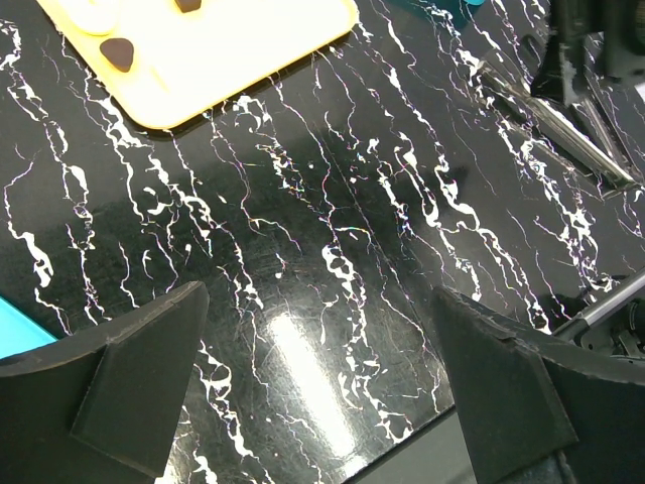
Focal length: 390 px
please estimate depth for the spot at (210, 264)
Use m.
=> The spot at (210, 264) sits about 0.375 metres away.
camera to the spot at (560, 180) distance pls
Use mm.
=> I'd estimate 511 millimetres.
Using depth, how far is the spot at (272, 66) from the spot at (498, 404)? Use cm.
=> Around 43.7 centimetres.
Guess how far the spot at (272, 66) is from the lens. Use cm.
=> Around 44.5 centimetres.
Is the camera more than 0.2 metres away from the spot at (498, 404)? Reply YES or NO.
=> NO.
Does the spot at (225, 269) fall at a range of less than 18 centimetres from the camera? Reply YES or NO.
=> NO.
